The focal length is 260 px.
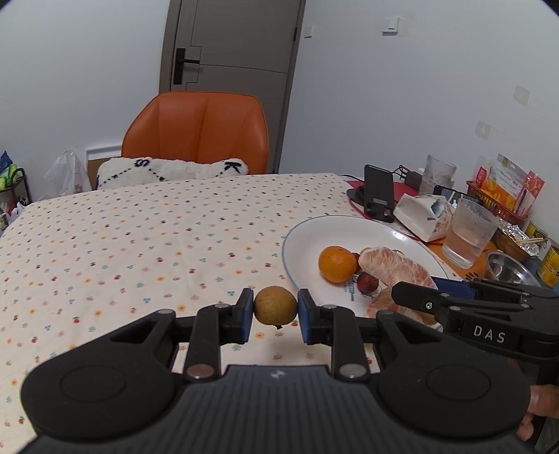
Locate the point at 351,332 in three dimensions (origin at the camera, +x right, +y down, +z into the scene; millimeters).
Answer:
(25, 34, 82)

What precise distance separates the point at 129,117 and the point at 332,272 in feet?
5.264

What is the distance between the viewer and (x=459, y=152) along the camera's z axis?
70.7cm

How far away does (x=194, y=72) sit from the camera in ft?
4.301

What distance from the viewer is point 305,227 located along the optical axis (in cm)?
32.3

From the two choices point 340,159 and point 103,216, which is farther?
point 340,159

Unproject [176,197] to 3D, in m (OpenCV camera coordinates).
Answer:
(-0.173, -0.063, 0.421)

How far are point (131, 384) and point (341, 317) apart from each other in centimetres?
7.7

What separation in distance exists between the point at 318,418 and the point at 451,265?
0.429 m

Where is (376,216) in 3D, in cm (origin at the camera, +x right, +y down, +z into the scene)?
(18.1, -3.1, 45.4)

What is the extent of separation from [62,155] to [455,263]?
1716 millimetres

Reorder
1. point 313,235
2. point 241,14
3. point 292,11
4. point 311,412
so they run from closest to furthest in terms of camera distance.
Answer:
point 311,412 < point 313,235 < point 241,14 < point 292,11

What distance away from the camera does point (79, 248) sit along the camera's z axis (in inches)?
10.65

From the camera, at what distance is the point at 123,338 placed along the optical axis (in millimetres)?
73

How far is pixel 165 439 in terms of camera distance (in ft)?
0.114

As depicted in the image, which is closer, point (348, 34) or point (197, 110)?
point (197, 110)

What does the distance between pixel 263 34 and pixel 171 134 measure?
1.170m

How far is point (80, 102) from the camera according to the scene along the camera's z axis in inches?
42.55

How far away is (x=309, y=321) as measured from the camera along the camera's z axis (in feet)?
0.356

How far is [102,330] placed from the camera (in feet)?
0.621

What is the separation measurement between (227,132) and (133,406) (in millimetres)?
788

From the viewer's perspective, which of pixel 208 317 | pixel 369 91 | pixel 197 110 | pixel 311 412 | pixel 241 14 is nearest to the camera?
pixel 311 412

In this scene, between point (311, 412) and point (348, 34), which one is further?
point (348, 34)
